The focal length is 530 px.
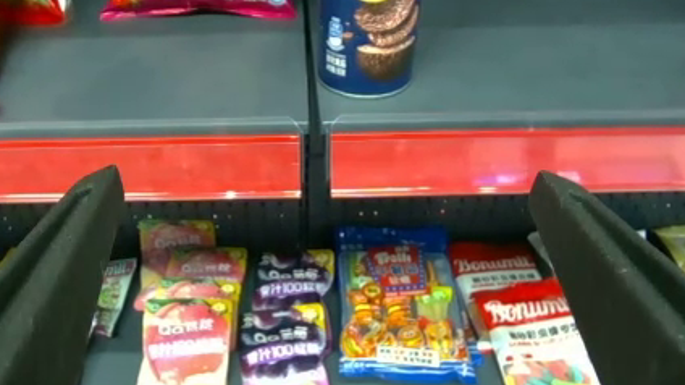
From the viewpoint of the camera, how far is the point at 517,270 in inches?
29.93

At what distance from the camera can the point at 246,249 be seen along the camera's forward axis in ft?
2.573

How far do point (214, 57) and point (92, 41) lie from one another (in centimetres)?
11.3

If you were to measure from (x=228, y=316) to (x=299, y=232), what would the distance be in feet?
0.608

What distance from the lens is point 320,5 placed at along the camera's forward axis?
344 millimetres

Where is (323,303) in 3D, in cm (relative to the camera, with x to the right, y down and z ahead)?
(-2.8, 15.1, 70.5)

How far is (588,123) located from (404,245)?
448 millimetres

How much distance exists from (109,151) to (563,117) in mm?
279

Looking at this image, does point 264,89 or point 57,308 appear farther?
point 264,89

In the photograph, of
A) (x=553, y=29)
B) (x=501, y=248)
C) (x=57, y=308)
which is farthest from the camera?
(x=501, y=248)

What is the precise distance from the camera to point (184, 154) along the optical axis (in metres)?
0.318

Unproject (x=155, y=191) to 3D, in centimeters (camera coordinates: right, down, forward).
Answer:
(-11.8, 0.0, 32.0)

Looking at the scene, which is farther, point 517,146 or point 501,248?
point 501,248

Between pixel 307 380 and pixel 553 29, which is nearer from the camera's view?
pixel 553 29

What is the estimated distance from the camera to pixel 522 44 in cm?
42.3

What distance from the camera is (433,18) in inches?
18.04

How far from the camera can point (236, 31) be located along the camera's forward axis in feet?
1.429

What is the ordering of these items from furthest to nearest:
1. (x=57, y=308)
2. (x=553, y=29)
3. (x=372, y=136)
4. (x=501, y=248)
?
(x=501, y=248) → (x=553, y=29) → (x=372, y=136) → (x=57, y=308)

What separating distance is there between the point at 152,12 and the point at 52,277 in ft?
1.398

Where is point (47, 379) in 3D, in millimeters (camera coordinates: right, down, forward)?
(-48, 30, 79)

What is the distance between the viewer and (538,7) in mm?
485

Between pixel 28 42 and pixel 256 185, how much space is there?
255mm

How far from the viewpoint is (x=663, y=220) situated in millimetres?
875
